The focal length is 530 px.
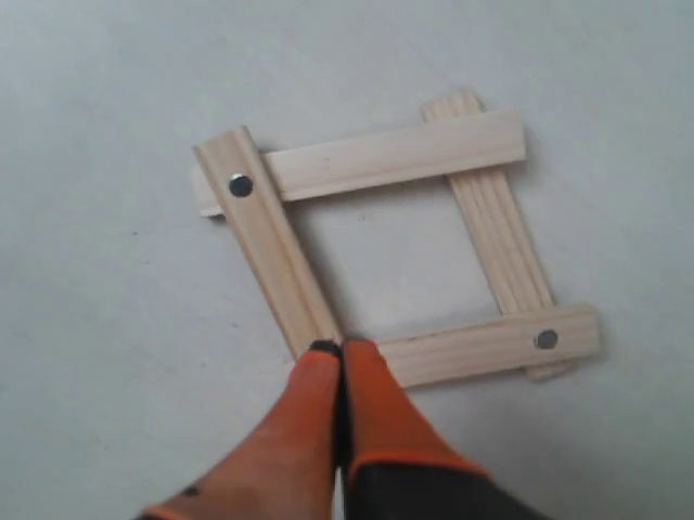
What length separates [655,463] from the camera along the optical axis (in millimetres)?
210

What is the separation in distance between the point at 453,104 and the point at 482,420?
0.117m

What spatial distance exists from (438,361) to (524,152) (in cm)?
7.7

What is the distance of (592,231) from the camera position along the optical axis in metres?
0.195

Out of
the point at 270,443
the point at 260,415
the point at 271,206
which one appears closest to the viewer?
the point at 270,443

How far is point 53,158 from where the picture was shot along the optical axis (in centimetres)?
17.9

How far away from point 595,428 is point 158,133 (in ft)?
0.633

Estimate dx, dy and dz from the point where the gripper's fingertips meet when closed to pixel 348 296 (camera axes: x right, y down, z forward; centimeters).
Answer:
(0.2, -1.1, 7.2)

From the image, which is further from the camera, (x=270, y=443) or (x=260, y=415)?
(x=260, y=415)

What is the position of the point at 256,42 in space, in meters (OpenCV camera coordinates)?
(-0.030, -0.065, 0.178)

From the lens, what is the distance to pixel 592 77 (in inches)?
7.37

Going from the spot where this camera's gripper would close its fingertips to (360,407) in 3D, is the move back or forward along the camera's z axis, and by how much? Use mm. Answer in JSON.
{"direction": "back", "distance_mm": 32}

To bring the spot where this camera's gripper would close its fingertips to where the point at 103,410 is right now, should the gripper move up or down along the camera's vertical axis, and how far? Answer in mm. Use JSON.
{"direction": "down", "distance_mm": 29}

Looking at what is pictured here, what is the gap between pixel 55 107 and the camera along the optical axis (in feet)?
0.579

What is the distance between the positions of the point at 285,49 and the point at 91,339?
4.73 inches

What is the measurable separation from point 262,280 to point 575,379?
12.3 cm

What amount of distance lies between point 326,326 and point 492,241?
0.216ft

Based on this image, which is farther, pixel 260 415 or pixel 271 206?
pixel 260 415

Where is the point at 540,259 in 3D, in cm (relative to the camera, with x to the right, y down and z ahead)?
(7.1, 0.8, 19.5)

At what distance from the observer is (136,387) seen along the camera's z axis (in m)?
0.191

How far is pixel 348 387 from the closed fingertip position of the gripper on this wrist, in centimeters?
2.2

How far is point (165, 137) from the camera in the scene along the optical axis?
18.0cm

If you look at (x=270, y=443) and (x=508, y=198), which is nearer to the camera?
(x=270, y=443)

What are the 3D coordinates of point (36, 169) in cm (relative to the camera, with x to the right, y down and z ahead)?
(-10.2, -2.3, 17.9)

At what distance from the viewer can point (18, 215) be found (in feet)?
0.591

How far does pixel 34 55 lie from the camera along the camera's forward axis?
17.4cm

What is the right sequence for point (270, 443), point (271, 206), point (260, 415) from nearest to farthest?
point (270, 443) < point (271, 206) < point (260, 415)
